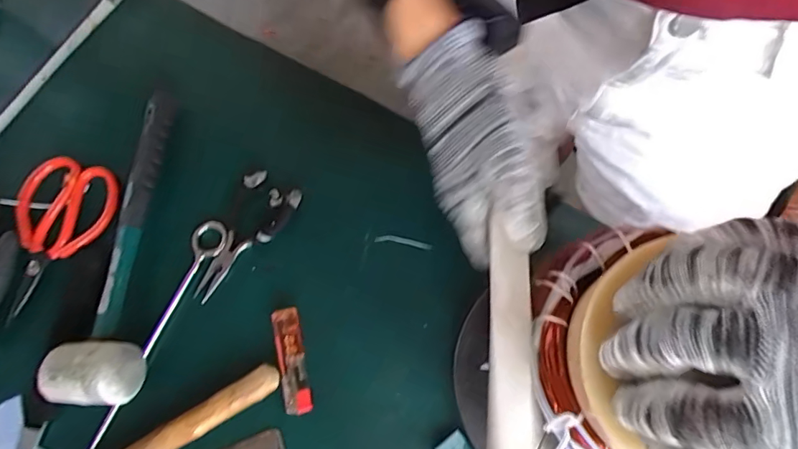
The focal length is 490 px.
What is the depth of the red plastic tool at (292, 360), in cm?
42.3
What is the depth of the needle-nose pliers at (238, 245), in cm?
45.7
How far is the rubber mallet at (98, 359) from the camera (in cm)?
44.4
